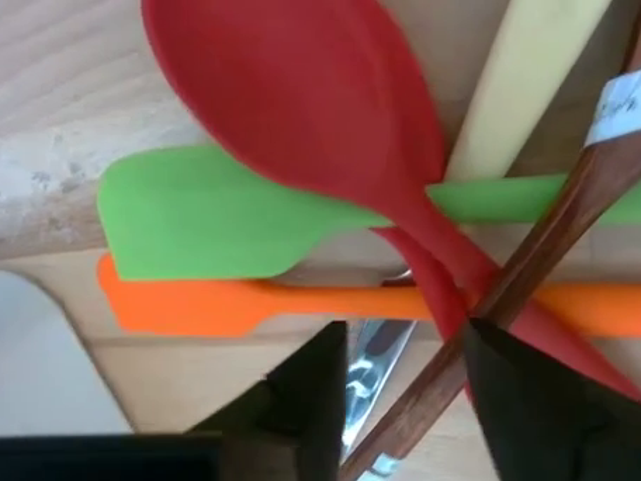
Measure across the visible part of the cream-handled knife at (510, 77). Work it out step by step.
Actual size ≈ 1.7 cm
Edge pixels: (487, 63), (549, 101)
Size in the image = √((549 − 487)² + (101 − 63)²) = 73 px
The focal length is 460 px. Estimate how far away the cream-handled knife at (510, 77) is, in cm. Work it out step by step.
Distance = focal length × actual size / size in the image = 460 × 1.7 / 73 = 10.7 cm
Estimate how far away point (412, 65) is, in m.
0.109
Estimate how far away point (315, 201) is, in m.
0.117
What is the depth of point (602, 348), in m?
0.145
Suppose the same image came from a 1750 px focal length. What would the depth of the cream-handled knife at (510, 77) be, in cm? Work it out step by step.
Distance = focal length × actual size / size in the image = 1750 × 1.7 / 73 = 40.8 cm
